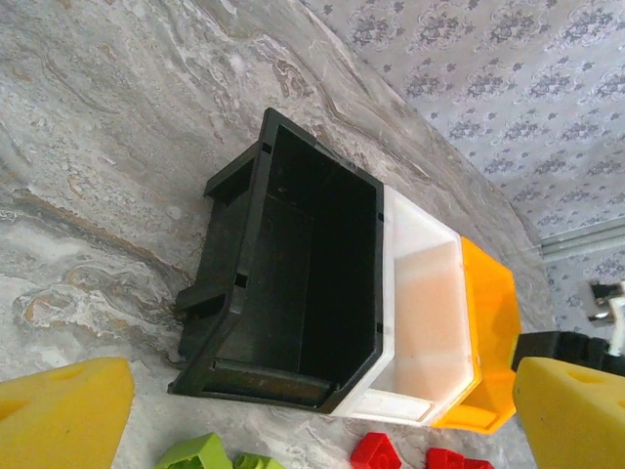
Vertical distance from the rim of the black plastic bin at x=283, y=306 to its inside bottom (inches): 3.0
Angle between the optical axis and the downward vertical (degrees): 46
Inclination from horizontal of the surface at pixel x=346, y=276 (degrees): 89
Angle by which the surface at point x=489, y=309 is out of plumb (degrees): 1
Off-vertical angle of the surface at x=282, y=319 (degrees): 89
